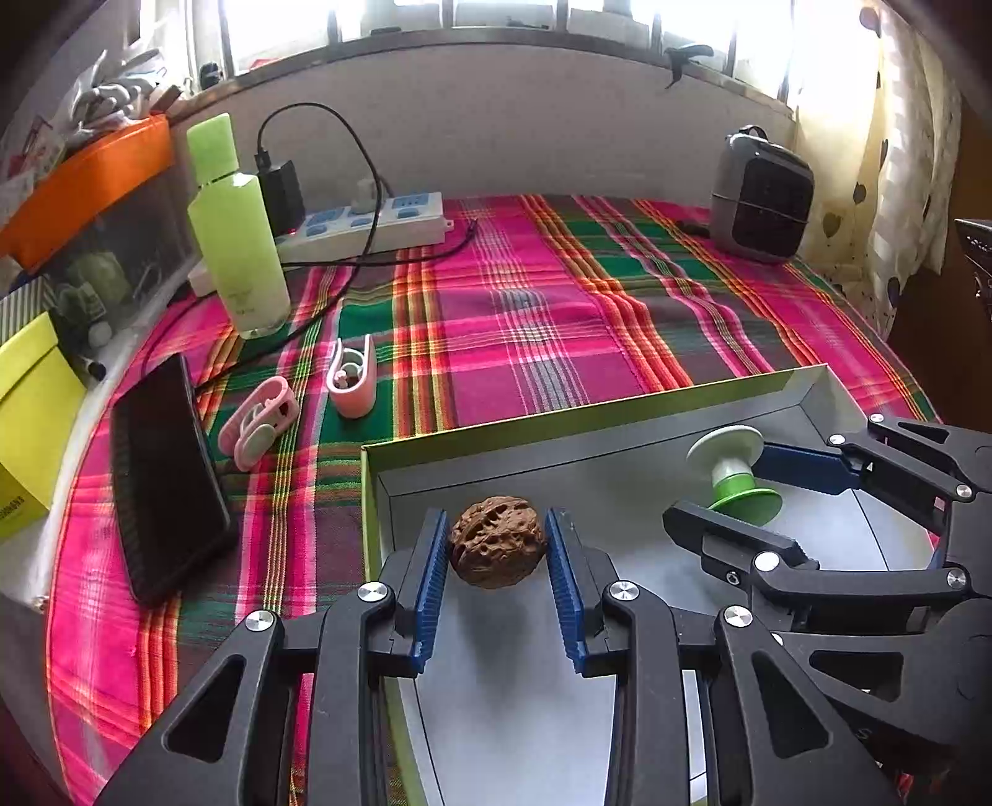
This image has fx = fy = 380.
After turning the image a quarter turn counterclockwise, would the walnut sit below or above the pink clip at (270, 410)? above
If the phone is the target, which direction of camera turn would correct the aim, right or left? left
If a fog effect that thickens with distance were added to this image, which of the walnut or the pink clip would stay more clearly visible? the walnut
For someone opposite the camera, to bring the pink clip closer to the walnut, should I say move it to your right or left? left
Compared with panning right, does panning the camera left carry less or more chance of the phone blocking the middle of the view? more
